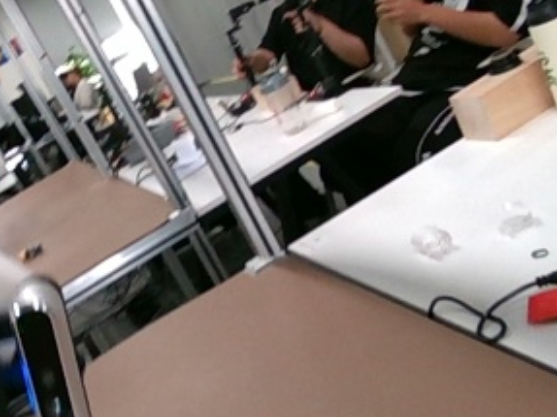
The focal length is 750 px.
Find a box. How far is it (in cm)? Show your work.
Location: (497, 105)
Edge pixels: (488, 73), (519, 127)
Apparent size = sqrt((519 - 488)^2 + (127 - 73)^2) = 62 px
Actual size: about 11.6 cm
Depth = focal length * actual size / apparent size = 750 * 11.6 / 62 = 140.3 cm
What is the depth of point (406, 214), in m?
1.300
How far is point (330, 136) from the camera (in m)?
2.179
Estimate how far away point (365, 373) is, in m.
0.928
